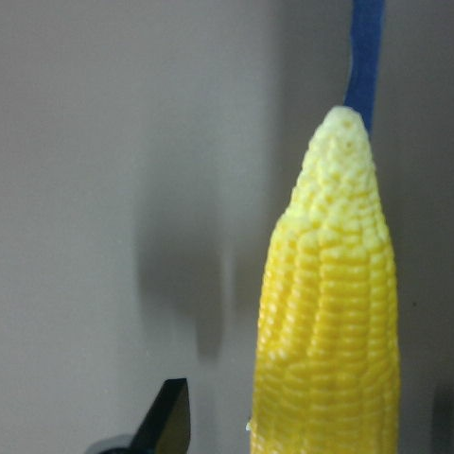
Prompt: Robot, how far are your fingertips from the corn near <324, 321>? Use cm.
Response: 5.5 cm.

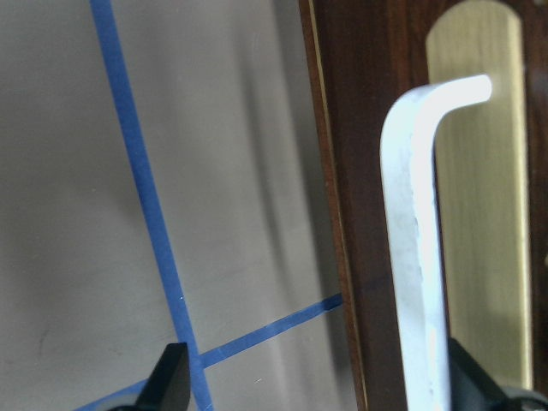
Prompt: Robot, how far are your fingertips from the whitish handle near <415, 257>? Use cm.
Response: 6.2 cm.

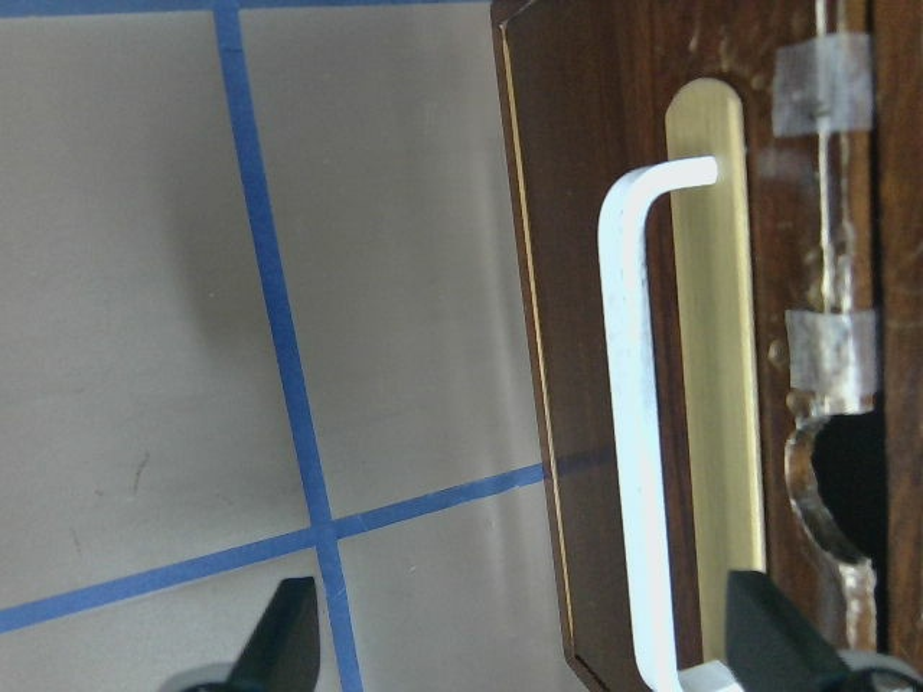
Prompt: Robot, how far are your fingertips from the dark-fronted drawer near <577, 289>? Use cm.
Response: 15.6 cm.

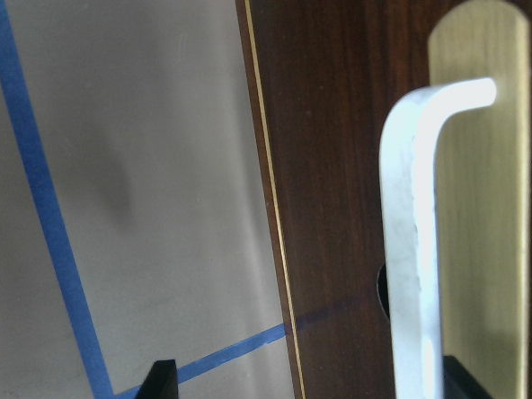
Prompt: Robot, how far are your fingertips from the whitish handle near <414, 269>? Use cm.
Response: 6.9 cm.

